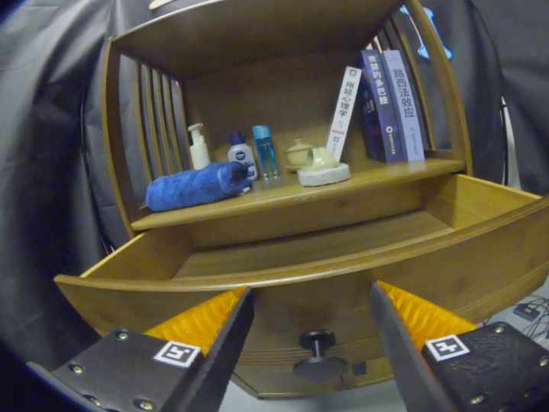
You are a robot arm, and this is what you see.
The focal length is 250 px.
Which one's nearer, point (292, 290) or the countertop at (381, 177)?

point (292, 290)

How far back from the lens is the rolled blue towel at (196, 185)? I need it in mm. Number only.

381

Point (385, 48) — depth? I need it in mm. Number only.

410

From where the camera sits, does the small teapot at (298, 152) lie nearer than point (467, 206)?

No.

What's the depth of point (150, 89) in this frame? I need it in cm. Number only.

43.4

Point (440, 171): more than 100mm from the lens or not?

Yes.

